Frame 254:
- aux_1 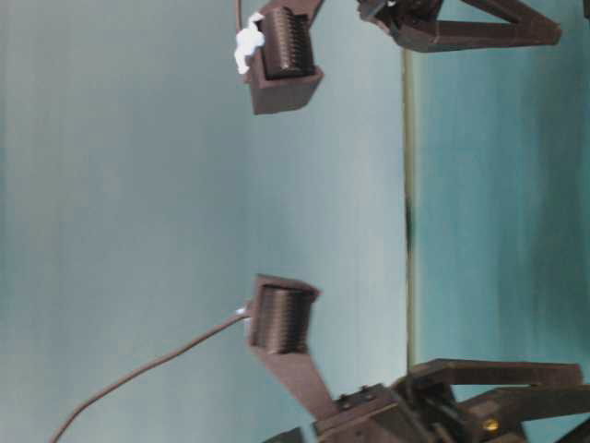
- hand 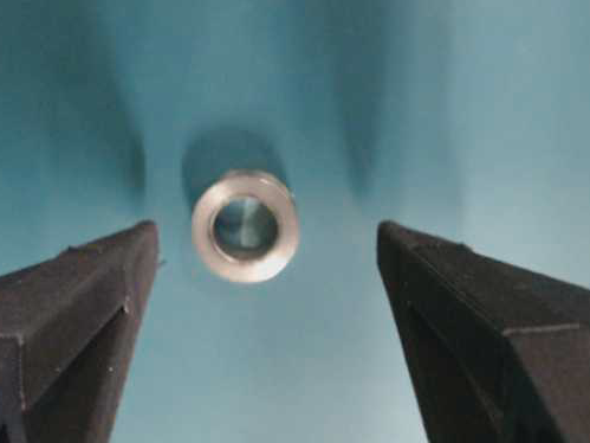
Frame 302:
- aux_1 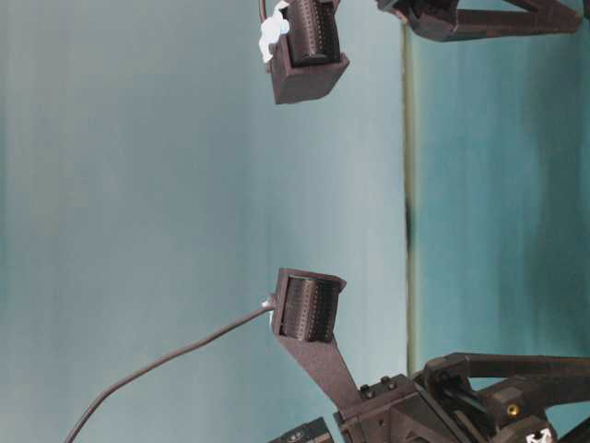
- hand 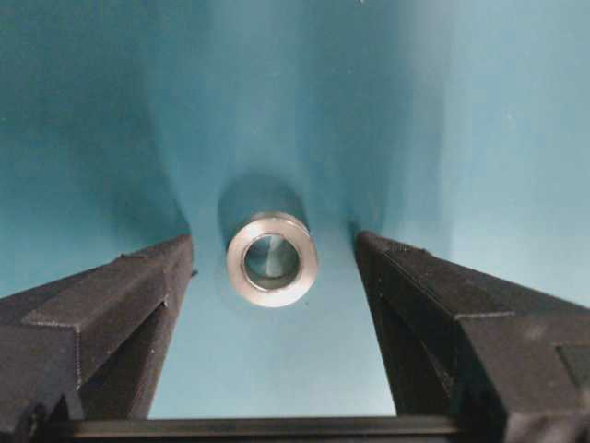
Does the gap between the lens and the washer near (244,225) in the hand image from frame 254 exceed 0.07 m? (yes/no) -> yes
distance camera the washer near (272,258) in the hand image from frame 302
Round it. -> 0.15 m
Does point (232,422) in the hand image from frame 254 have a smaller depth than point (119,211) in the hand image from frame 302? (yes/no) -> no
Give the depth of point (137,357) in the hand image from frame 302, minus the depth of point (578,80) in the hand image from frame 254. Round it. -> -0.04 m
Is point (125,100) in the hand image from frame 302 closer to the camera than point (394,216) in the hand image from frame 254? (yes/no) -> yes
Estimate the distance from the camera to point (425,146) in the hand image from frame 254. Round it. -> 0.16 m
